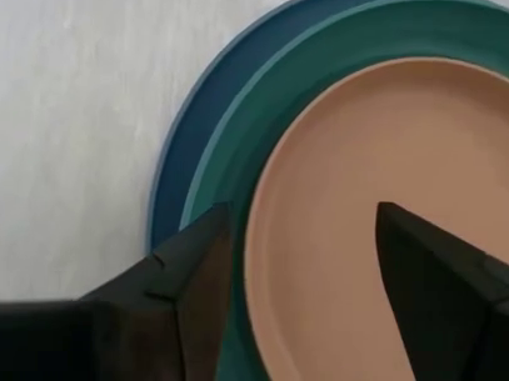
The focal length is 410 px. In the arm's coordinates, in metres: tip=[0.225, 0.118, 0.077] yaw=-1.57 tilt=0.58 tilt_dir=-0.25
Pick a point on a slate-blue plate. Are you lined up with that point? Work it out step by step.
Slate-blue plate: at (190, 130)
Spot straight below the gripper: (276, 230)
Offset right in the image ≈ -0.038 m
Offset up in the image ≈ 0.042 m
Image right, in the arm's axes = (cos(yaw), sin(yaw)) = (cos(-1.57), sin(-1.57)) = (0.001, -1.000)
Image up, in the arm's axes = (-sin(yaw), cos(yaw)) = (1.000, 0.001)
Move = offset right × image right + offset up × image up = -0.038 × (0.001, -1.000) + 0.042 × (1.000, 0.001) = (0.042, 0.038) m
Target = tip + move = (0.225, 0.118) + (0.042, 0.038) = (0.267, 0.156) m
Length of the move = √(0.042² + 0.038²) = 0.057 m
Lined up (within 0.02 m)? 0.057 ≥ 0.02, so no
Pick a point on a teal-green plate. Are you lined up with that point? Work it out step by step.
Teal-green plate: at (246, 145)
Spot straight below the gripper: (276, 230)
Offset right in the image ≈ -0.014 m
Offset up in the image ≈ 0.034 m
Image right, in the arm's axes = (cos(yaw), sin(yaw)) = (cos(-1.57), sin(-1.57)) = (0.001, -1.000)
Image up, in the arm's axes = (-sin(yaw), cos(yaw)) = (1.000, 0.001)
Move = offset right × image right + offset up × image up = -0.014 × (0.001, -1.000) + 0.034 × (1.000, 0.001) = (0.034, 0.014) m
Target = tip + move = (0.225, 0.118) + (0.034, 0.014) = (0.259, 0.132) m
Length of the move = √(0.034² + 0.014²) = 0.037 m
Lined up (within 0.02 m)? 0.037 ≥ 0.02, so no
